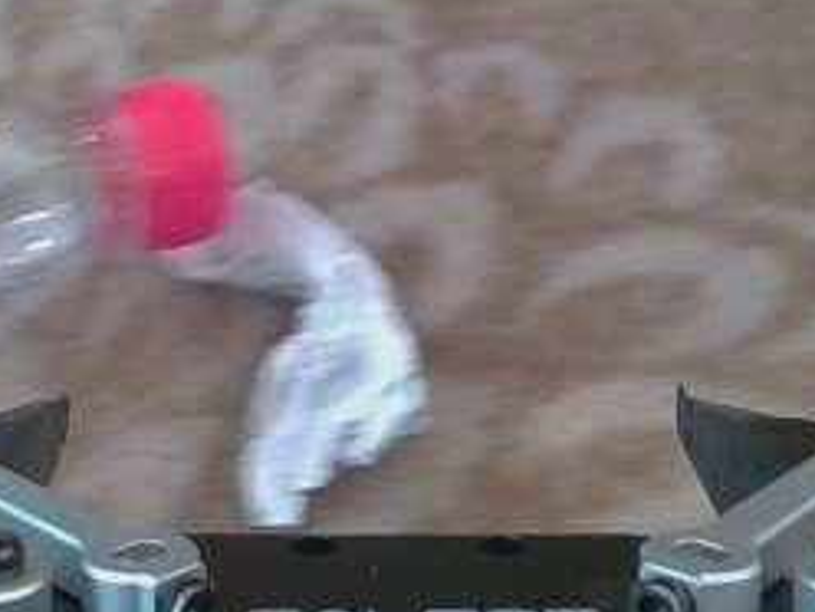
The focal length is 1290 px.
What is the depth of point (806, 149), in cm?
32.8
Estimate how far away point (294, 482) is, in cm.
22.5
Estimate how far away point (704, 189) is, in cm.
31.1
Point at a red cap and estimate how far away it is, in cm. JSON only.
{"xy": [165, 136], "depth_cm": 23.9}
